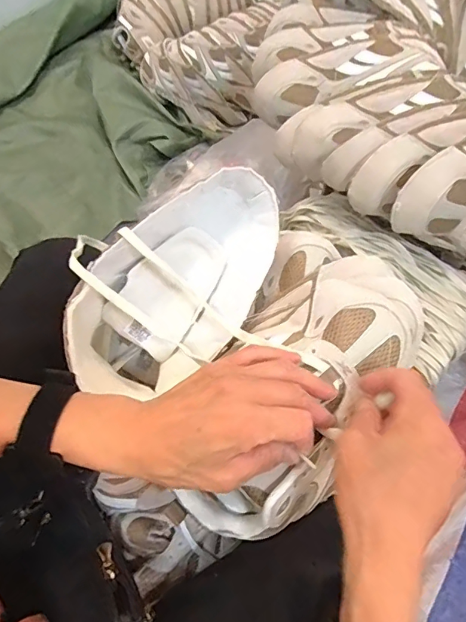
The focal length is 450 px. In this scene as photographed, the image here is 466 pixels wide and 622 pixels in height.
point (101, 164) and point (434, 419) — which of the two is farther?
point (101, 164)

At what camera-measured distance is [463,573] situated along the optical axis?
72.3 cm

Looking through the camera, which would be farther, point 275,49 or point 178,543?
point 275,49

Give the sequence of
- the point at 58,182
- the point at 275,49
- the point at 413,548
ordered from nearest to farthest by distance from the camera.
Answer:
the point at 413,548 → the point at 275,49 → the point at 58,182

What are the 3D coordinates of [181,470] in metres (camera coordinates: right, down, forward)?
(-0.031, 0.096, 0.275)

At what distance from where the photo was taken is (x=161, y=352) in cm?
45.0

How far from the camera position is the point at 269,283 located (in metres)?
0.47

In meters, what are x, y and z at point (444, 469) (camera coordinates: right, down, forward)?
(0.121, 0.091, 0.262)

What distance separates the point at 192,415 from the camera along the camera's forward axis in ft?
0.91

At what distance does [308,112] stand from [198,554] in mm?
494

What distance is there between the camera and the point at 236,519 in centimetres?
36.1

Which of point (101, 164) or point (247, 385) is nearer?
point (247, 385)

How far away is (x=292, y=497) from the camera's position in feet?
1.07

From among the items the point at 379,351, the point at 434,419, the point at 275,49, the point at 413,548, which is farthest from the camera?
the point at 275,49

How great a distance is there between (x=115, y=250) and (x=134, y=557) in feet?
0.97

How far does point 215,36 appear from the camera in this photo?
3.106 feet

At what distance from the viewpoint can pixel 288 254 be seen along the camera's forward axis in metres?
0.47

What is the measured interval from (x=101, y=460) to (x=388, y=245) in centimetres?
41.0

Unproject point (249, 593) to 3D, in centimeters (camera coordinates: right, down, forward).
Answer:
(1.2, 20.9, 33.8)

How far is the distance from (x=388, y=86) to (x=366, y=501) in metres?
0.46

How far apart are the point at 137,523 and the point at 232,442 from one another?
0.21 metres

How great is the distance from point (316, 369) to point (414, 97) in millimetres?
360

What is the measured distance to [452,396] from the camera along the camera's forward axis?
847 millimetres
